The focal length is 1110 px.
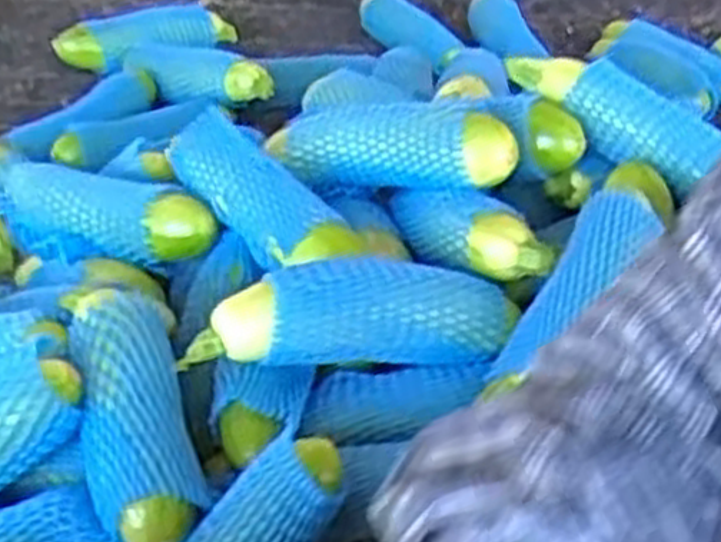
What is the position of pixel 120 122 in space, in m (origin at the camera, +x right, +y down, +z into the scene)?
(-0.260, -0.162, 1.220)

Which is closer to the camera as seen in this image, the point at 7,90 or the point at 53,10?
the point at 7,90

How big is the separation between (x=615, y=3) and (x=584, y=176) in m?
0.927

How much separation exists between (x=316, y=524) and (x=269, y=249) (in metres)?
0.256

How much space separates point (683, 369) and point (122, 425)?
0.436 metres

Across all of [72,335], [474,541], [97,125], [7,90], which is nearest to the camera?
[474,541]

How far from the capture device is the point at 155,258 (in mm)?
904

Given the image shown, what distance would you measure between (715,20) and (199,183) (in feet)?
3.847

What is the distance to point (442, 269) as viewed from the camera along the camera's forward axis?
81.0 cm

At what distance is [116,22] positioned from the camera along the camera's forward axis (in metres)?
1.447

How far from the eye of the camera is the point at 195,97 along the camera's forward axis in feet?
4.263

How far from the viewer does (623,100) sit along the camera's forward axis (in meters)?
0.933

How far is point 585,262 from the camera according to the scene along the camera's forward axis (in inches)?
31.20

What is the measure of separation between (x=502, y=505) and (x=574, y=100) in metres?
0.664

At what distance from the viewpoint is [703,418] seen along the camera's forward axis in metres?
0.357

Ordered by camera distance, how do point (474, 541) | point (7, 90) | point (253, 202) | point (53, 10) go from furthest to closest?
point (53, 10), point (7, 90), point (253, 202), point (474, 541)

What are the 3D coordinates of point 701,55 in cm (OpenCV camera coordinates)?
(45.8, -29.0, 147.9)

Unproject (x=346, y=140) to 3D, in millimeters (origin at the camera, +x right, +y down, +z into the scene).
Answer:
(-11, -108, 927)

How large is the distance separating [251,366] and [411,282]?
126mm

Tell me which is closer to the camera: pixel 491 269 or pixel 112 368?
pixel 112 368

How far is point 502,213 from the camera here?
2.743 ft

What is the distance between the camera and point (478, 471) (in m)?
0.364

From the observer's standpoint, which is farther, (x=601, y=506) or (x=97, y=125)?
(x=97, y=125)
